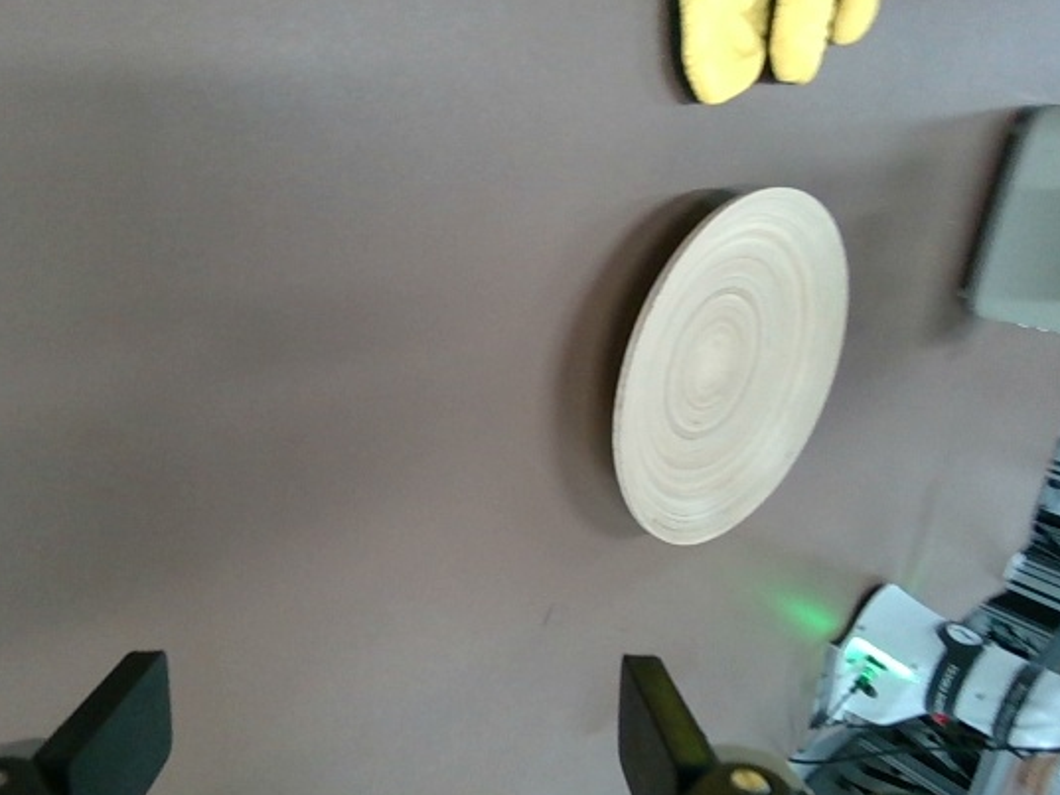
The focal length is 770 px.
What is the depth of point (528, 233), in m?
0.497
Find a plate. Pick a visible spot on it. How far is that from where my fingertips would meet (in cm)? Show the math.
Where the fingertips would meet: pixel (394, 700), depth ≈ 16.4 cm
Plate: pixel (733, 358), depth ≈ 66.0 cm
Ahead = object depth - fingertip depth = 66.0 - 16.4 = 49.6 cm
Right of the fingertips ≈ 26.1 cm
Down from the fingertips ≈ -10.8 cm
Total distance = sqrt(ahead^2 + right^2 + down^2) = sqrt(49.6^2 + 26.1^2 + (-10.8)^2) = 57.1 cm
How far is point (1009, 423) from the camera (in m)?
1.225
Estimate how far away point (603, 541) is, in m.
0.655
